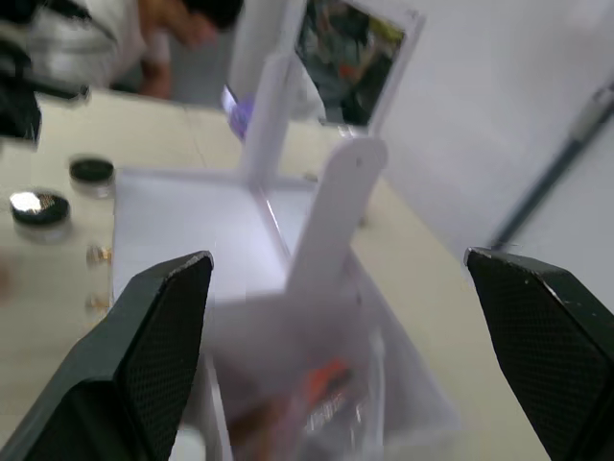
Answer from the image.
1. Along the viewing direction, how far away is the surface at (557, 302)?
Close to 2.7in.
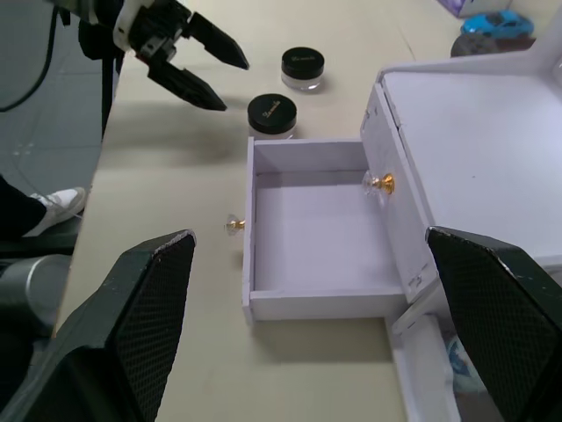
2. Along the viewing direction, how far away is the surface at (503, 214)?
Close to 7.1in.
